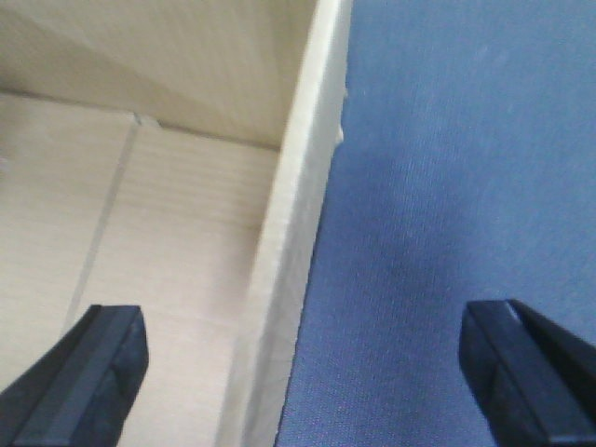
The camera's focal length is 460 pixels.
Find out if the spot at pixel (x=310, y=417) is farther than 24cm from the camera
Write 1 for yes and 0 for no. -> 1
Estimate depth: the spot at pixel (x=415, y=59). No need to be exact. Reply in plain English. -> About 37cm.
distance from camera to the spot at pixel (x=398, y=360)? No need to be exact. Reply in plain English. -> I'd say 31cm.
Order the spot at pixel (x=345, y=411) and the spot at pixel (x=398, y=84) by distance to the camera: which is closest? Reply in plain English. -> Pretty sure it's the spot at pixel (x=345, y=411).
